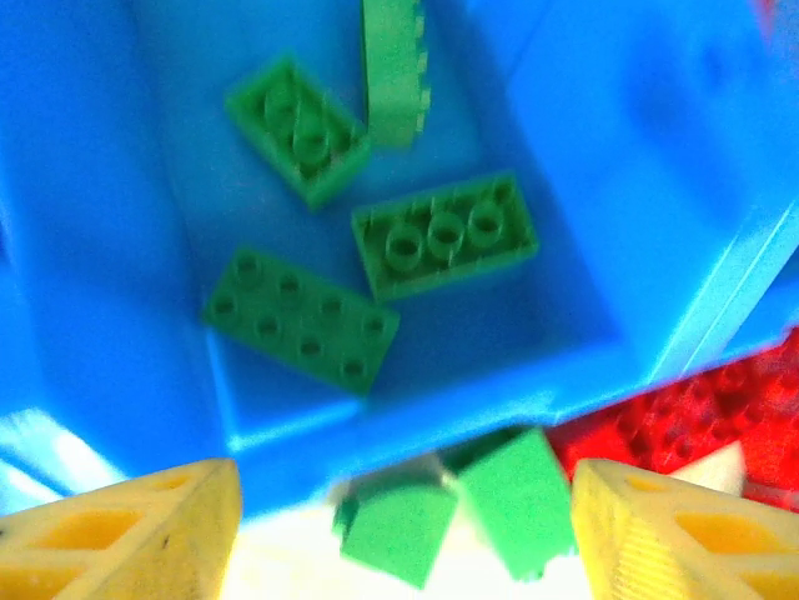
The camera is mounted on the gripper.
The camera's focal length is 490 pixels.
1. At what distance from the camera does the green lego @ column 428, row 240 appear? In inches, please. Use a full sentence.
The green lego @ column 428, row 240 has a depth from the camera of 7.1 inches.
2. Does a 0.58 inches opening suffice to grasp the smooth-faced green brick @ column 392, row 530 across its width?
no
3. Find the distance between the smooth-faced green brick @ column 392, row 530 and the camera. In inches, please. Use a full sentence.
As far as I can tell, the smooth-faced green brick @ column 392, row 530 is 6.0 inches from the camera.
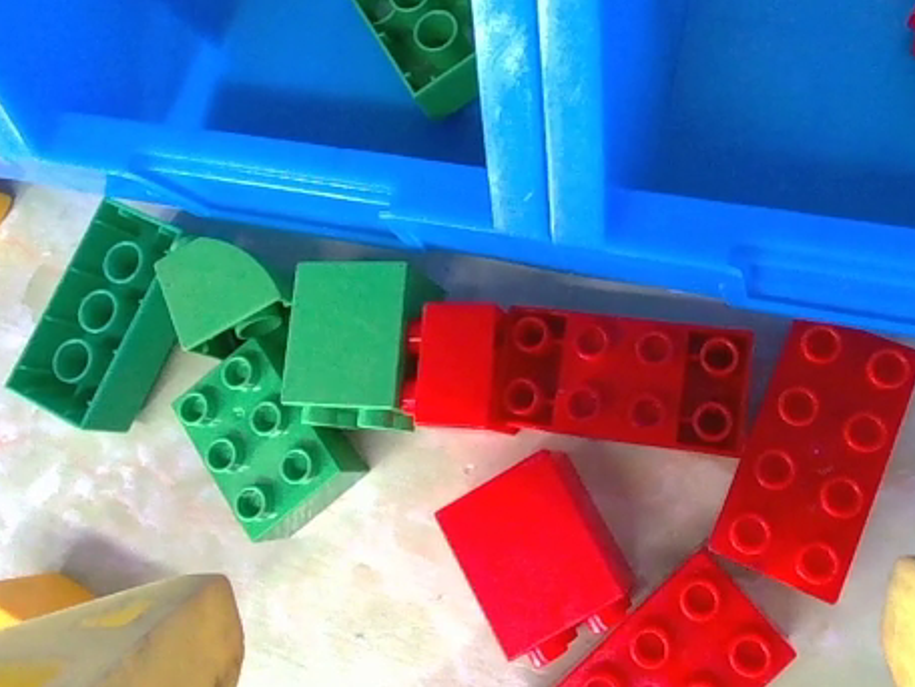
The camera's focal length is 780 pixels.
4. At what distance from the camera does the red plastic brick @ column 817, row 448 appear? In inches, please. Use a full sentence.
The red plastic brick @ column 817, row 448 has a depth from the camera of 7.3 inches.
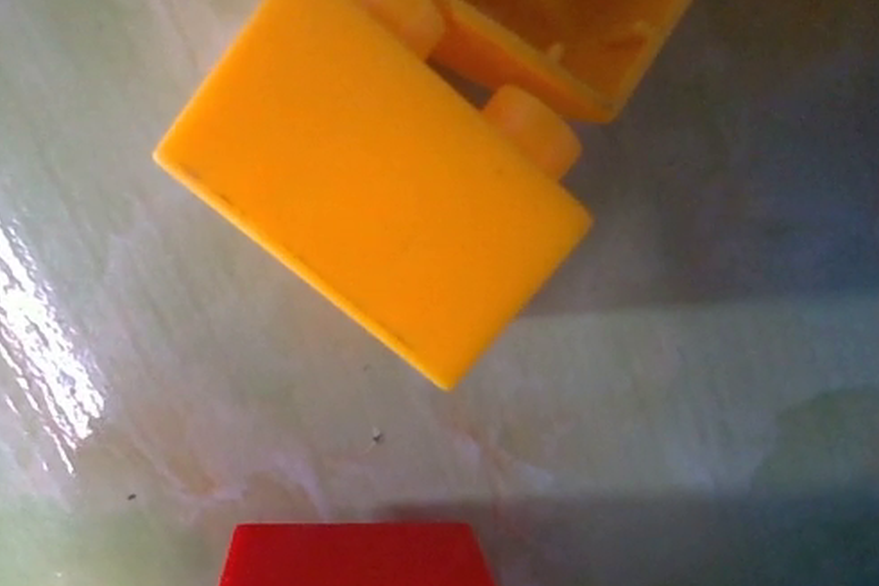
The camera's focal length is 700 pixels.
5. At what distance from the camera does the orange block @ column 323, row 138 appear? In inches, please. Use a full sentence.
The orange block @ column 323, row 138 has a depth from the camera of 2.1 inches.
